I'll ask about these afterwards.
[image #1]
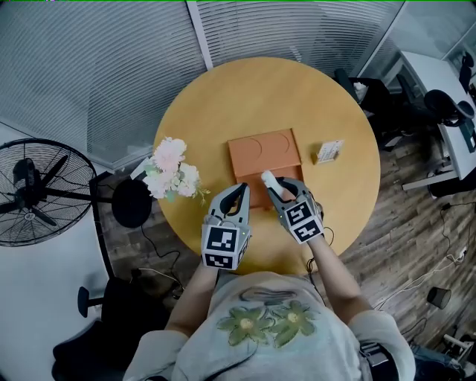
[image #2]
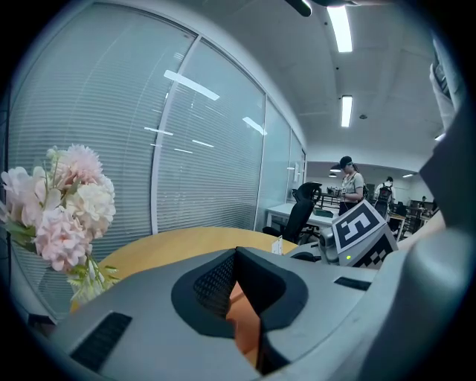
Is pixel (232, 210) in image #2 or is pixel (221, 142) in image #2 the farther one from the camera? Pixel (232, 210) in image #2 lies farther out.
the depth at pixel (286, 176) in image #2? Maybe 233cm.
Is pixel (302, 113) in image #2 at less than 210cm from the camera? No
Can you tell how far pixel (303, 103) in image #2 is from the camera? About 264cm from the camera.
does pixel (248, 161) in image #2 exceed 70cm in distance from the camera Yes
